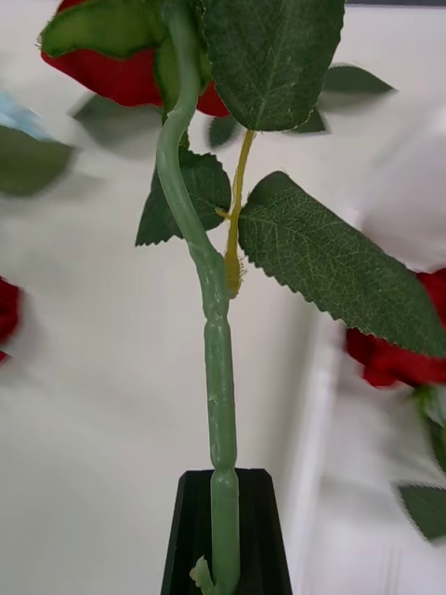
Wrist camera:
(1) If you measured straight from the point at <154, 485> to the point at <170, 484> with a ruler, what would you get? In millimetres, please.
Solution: They're about 12 millimetres apart.
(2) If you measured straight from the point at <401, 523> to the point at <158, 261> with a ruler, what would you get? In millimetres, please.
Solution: They're about 256 millimetres apart.
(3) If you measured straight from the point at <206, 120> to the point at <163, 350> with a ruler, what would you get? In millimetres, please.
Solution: They're about 204 millimetres apart.
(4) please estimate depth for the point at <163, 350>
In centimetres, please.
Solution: Depth: 29.2 centimetres.
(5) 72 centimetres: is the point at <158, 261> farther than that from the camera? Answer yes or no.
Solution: No
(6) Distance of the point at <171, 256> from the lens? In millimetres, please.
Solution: 306 millimetres.
